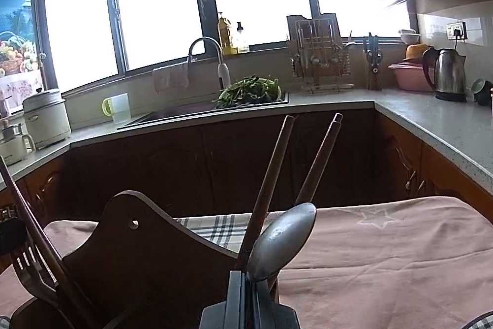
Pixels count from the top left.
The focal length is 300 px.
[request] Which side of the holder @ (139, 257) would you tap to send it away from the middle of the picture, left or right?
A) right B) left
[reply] A) right
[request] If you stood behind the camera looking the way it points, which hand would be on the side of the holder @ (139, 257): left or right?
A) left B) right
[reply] A) left
